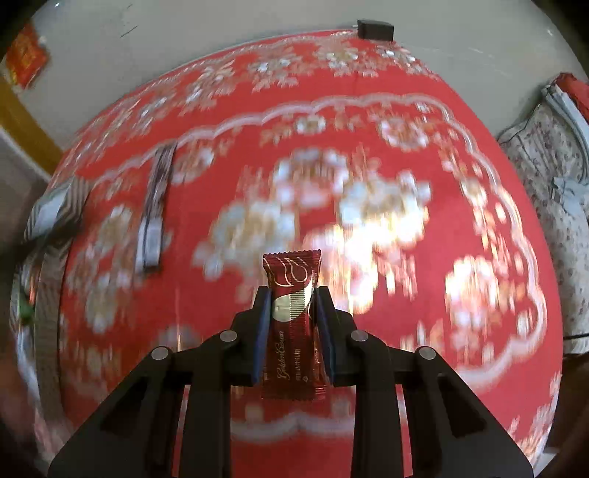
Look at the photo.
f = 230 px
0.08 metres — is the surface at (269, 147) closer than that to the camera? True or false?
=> false
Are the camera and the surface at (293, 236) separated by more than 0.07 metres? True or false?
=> true
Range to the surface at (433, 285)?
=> 0.119 metres
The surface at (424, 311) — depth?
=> 0.115 metres
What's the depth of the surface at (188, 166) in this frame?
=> 0.191 metres
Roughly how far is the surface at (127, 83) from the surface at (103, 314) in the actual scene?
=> 0.553 metres
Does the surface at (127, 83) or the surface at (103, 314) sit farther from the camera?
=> the surface at (127, 83)
